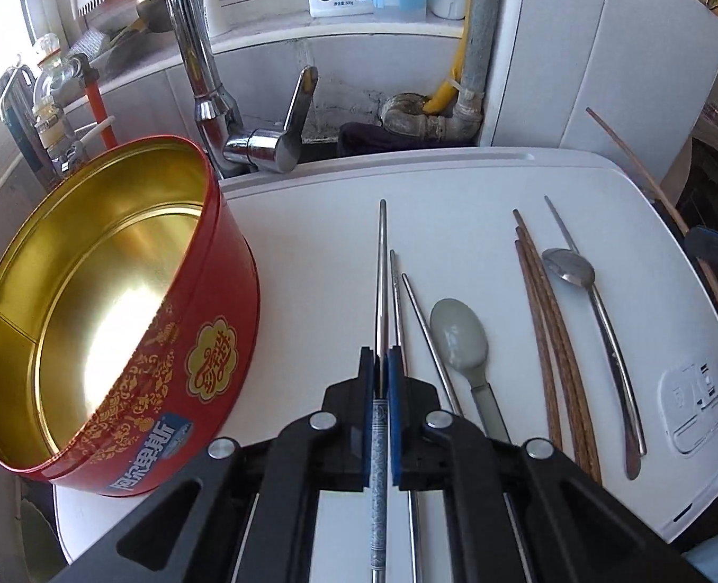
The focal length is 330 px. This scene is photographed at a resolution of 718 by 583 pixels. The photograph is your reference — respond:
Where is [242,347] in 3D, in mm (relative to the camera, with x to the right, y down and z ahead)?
(-68, 33, 179)

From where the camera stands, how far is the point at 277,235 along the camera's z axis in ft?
0.800

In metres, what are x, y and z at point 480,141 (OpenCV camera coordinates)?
(0.141, -0.175, 0.331)

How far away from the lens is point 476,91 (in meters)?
0.280

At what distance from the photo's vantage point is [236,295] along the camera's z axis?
17.3cm

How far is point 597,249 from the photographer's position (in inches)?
8.42

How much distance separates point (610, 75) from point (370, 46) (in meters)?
0.269

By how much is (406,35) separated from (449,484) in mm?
384

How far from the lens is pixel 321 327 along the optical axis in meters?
0.199

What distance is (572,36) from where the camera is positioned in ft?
0.605

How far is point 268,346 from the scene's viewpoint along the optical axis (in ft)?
0.637

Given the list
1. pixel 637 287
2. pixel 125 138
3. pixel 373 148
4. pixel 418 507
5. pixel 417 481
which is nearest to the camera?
pixel 417 481

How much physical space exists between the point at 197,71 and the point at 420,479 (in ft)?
1.045

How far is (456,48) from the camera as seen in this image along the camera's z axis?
0.899 feet

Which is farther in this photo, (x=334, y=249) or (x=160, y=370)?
(x=334, y=249)

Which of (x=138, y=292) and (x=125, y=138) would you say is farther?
(x=125, y=138)

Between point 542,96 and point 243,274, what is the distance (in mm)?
330

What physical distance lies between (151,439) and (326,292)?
140 mm

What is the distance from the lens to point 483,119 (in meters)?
0.309

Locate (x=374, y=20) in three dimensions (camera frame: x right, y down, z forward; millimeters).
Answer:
(12, -304, 270)

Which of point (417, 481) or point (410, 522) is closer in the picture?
point (417, 481)

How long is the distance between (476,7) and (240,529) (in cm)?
37.7

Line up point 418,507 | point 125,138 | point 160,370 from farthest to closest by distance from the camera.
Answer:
point 125,138 > point 418,507 > point 160,370
